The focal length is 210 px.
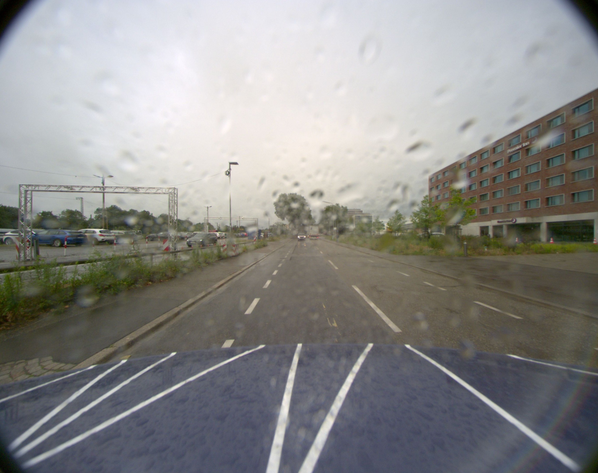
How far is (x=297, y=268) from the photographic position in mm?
9088

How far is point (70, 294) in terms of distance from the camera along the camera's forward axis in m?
4.51

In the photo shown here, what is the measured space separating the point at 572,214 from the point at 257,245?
4434 cm

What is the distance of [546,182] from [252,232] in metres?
51.0

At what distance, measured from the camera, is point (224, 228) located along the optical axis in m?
66.1

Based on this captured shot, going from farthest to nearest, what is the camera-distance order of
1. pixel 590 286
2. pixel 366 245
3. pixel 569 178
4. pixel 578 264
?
pixel 569 178, pixel 366 245, pixel 578 264, pixel 590 286

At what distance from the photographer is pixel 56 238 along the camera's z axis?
1756cm

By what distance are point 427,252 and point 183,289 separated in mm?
15301

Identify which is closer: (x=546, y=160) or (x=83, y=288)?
(x=83, y=288)

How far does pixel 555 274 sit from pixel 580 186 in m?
37.4

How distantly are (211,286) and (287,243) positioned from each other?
2935 cm

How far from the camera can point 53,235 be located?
1768 centimetres

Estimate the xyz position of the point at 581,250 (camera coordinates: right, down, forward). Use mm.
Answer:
(17463, 725, 13041)

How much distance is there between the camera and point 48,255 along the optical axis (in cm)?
1270

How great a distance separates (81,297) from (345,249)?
17.0 meters

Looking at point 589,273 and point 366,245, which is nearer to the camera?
point 589,273

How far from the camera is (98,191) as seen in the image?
9537 millimetres

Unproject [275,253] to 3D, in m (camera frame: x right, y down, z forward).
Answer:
(-2.19, 1.28, 18.33)

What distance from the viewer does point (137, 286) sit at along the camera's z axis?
5.91 metres

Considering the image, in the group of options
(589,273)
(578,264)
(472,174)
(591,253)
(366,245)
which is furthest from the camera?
(472,174)

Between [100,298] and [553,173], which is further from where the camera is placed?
[553,173]

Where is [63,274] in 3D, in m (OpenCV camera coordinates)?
(-4.79, 0.71, 4.25)

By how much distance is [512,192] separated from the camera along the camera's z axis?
128 feet
